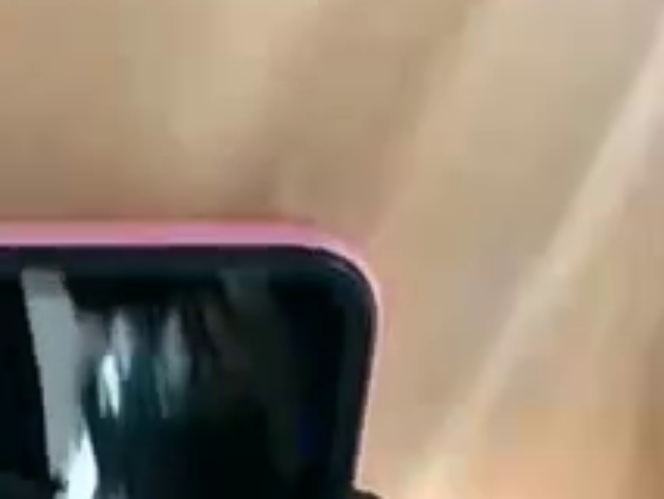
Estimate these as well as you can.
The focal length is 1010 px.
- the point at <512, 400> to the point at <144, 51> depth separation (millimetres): 27
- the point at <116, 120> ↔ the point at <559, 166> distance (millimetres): 44
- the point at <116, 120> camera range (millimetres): 97
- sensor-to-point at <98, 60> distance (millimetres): 94
